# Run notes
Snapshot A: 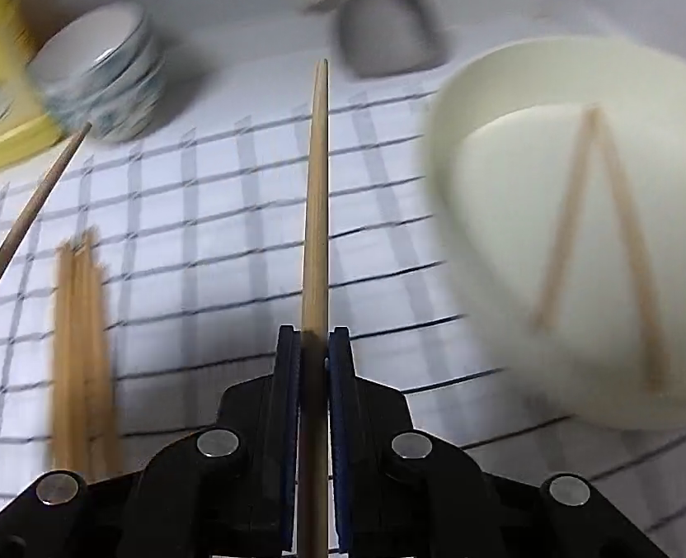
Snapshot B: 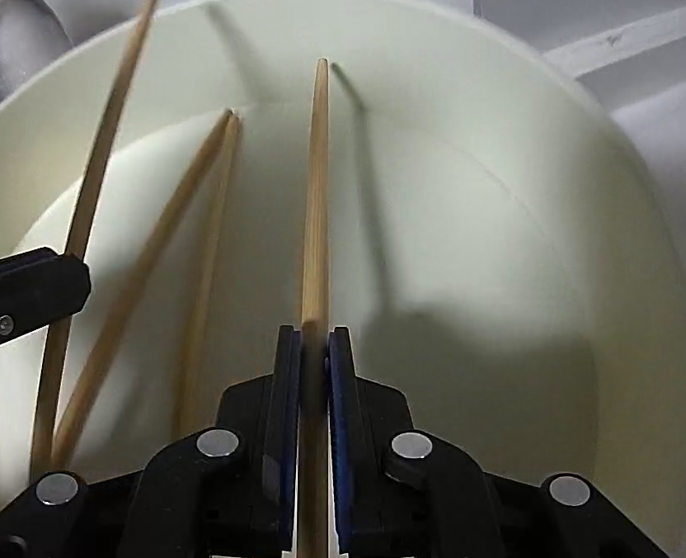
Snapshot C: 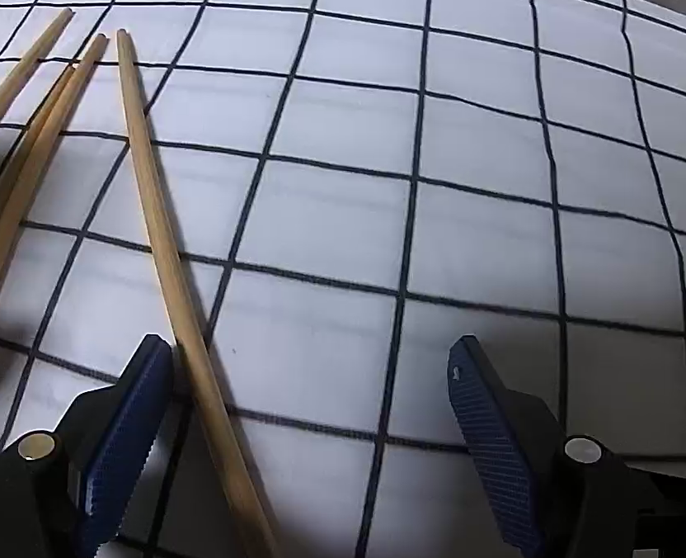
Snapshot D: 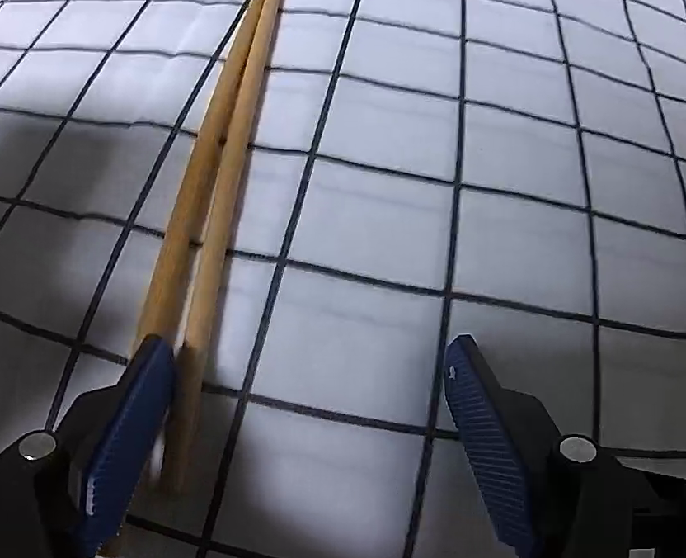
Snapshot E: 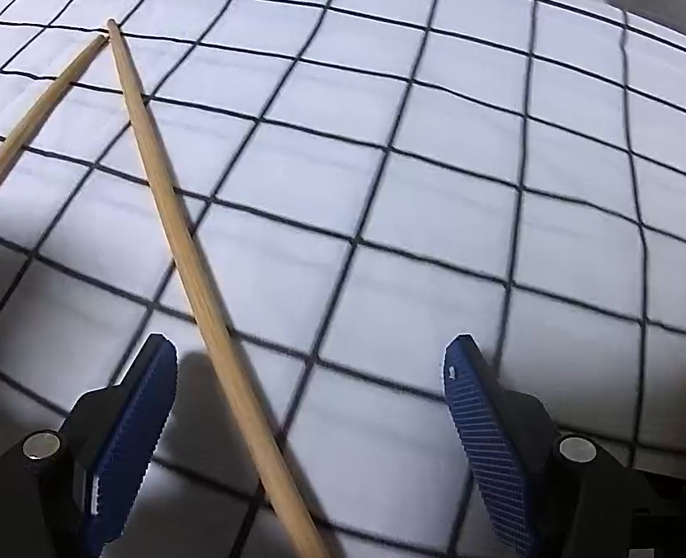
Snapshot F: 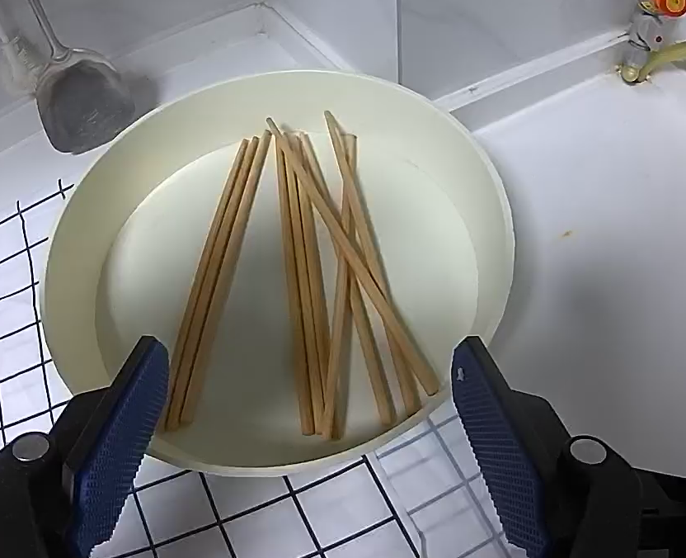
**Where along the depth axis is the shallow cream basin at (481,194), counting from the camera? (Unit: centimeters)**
30.8 centimetres

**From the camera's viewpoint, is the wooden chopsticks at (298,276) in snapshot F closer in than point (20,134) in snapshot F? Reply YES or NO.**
YES

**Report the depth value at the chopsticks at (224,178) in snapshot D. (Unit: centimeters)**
14.7 centimetres

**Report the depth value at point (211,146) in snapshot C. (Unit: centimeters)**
15.4 centimetres

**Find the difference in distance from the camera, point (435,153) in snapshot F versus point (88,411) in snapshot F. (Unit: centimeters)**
25.9 centimetres

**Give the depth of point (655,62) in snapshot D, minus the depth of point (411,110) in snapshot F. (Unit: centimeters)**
-14.3 centimetres

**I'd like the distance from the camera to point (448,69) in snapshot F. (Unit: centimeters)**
36.5 centimetres

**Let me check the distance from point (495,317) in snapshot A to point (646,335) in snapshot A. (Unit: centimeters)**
11.3 centimetres

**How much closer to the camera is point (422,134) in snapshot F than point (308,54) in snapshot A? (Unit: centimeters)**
13.2 centimetres

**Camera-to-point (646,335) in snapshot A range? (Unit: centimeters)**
24.5 centimetres

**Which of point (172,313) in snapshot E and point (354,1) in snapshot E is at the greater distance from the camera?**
Point (354,1) in snapshot E

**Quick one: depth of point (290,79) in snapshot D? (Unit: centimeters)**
17.1 centimetres

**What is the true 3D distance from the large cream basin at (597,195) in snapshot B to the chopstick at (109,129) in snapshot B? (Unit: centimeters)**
15.6 centimetres

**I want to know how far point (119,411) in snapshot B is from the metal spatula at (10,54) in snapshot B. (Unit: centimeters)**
24.6 centimetres

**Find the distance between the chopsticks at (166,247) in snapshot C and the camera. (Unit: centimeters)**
13.4 centimetres

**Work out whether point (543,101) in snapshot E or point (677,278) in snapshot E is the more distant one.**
Point (543,101) in snapshot E

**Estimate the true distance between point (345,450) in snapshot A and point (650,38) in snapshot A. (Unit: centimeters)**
45.8 centimetres

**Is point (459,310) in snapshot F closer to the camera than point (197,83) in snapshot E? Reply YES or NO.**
NO

